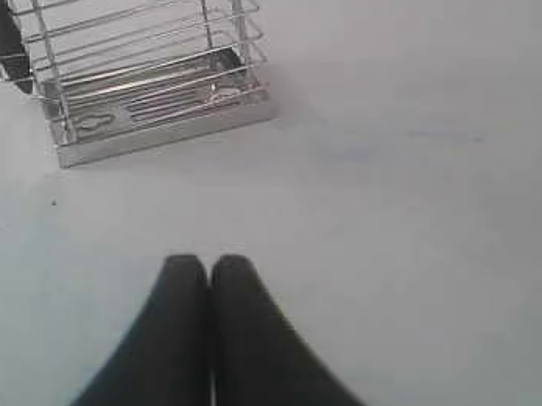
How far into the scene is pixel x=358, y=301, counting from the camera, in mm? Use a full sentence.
From the viewpoint of this photo, pixel x=358, y=301 is 404 millimeters away.
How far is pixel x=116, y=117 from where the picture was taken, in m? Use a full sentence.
The z-distance from the camera to pixel x=116, y=117 is 0.536 meters.
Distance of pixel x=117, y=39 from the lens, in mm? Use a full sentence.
Along the camera's viewing axis, pixel x=117, y=39 is 652 millimeters out.
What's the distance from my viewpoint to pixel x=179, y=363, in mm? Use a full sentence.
The distance from the camera to pixel x=179, y=363 is 92 millimeters.
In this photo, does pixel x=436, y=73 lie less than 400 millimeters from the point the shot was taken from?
No
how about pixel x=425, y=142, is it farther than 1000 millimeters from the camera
No
